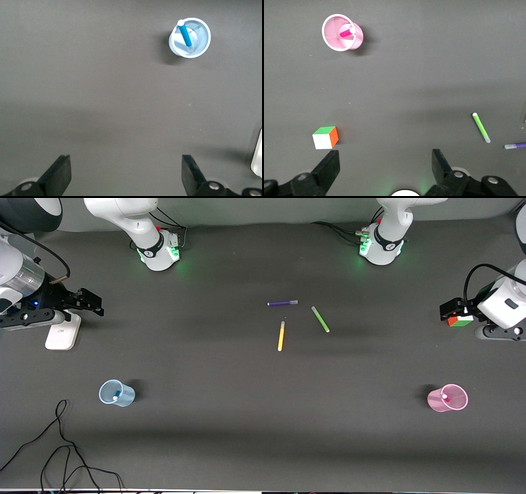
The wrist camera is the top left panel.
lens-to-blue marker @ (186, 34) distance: 439 mm.
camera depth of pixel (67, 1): 521 mm.
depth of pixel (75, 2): 520 mm.
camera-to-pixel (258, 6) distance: 494 mm.
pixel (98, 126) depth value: 587 mm.
